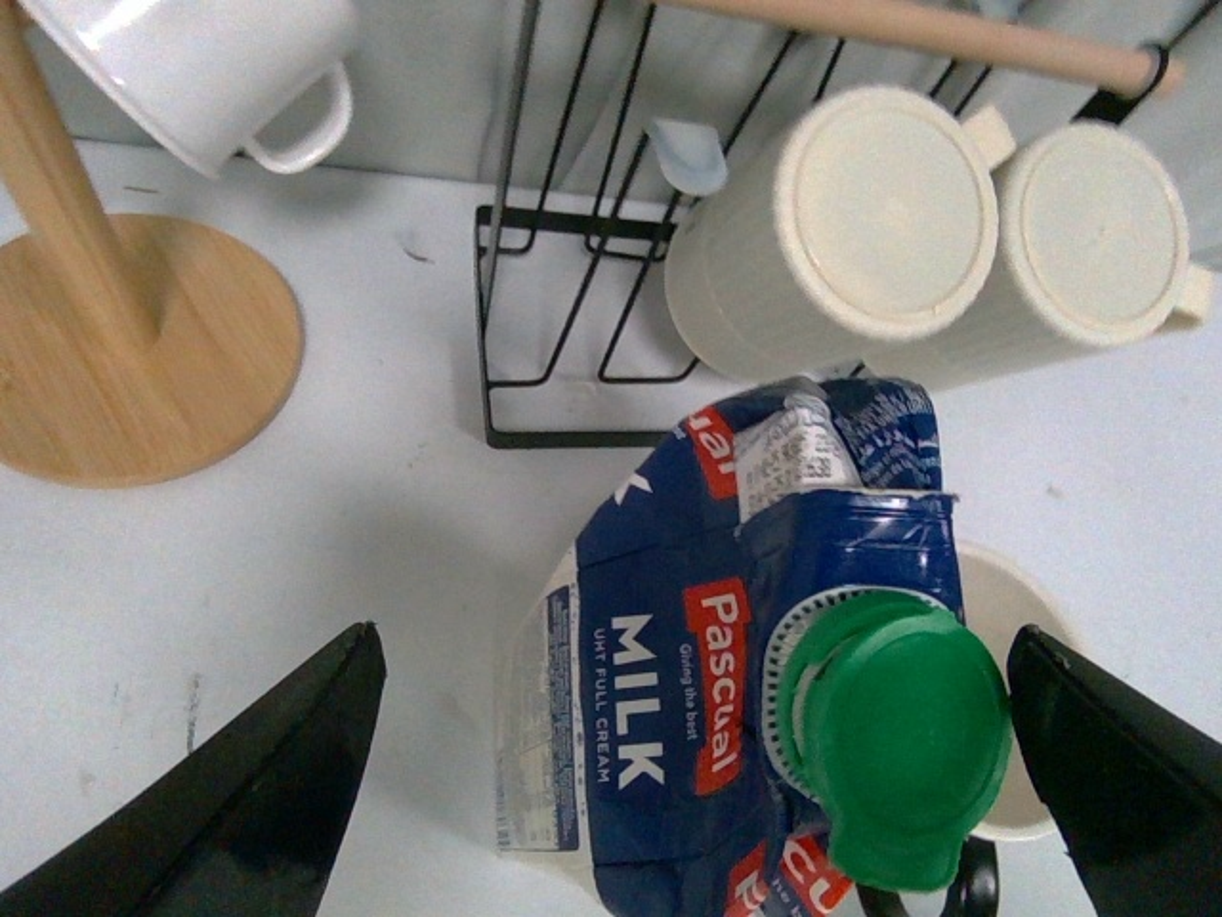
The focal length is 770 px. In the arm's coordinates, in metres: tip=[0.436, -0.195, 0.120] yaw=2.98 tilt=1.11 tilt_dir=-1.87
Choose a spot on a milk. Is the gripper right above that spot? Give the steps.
Milk: pixel (650, 726)
Where the gripper would land: (556, 743)
Offset right in the picture ≈ 0.011 m
Offset up in the picture ≈ -0.002 m
Picture right, in the arm's axes = (cos(yaw), sin(yaw)) = (cos(2.98), sin(2.98)) = (-0.987, 0.161)
Picture up, in the arm's axes = (-sin(yaw), cos(yaw)) = (-0.161, -0.987)
Move = offset right * picture right + offset up * picture up = 0.011 * (-0.987, 0.161) + (-0.002) * (-0.161, -0.987) = (-0.011, 0.004) m
Goal = tip + move = (0.436, -0.195) + (-0.011, 0.004) = (0.425, -0.191) m
Length of the move = sqrt((-0.011)^2 + 0.004^2) = 0.012 m
Lined up (within 0.02 m)? 0.012 < 0.02, so yes
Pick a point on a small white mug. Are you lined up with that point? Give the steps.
Small white mug: pixel (201, 65)
Where the gripper would land: (556, 743)
Offset right in the picture ≈ -0.109 m
Offset up in the picture ≈ 0.160 m
Picture right, in the arm's axes = (cos(yaw), sin(yaw)) = (cos(2.98), sin(2.98)) = (-0.987, 0.161)
Picture up, in the arm's axes = (-sin(yaw), cos(yaw)) = (-0.161, -0.987)
Move = offset right * picture right + offset up * picture up = -0.109 * (-0.987, 0.161) + 0.160 * (-0.161, -0.987) = (0.082, -0.175) m
Goal = tip + move = (0.436, -0.195) + (0.082, -0.175) = (0.518, -0.370) m
Length of the move = sqrt(0.082^2 + (-0.175)^2) = 0.193 m
Lined up (within 0.02 m)? 0.193 >= 0.02, so no
